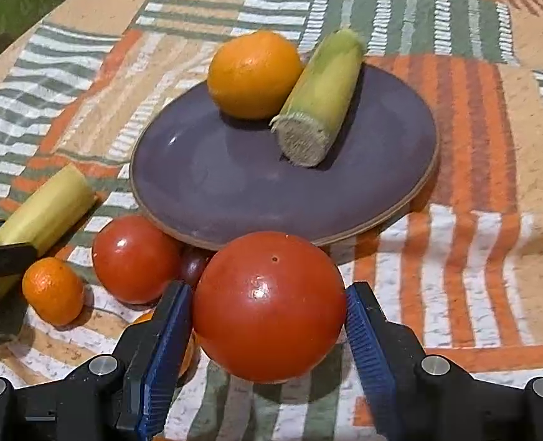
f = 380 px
Question: What's the distance from my viewpoint to the point at (x=410, y=210), in inches? Number only.
Answer: 7.4

Question: What's the distance from my viewpoint to the point at (x=32, y=15), in inches? Number only.
Answer: 45.5

Question: What's the distance from my viewpoint to the point at (x=459, y=300), in inches? Number only.
Answer: 6.7

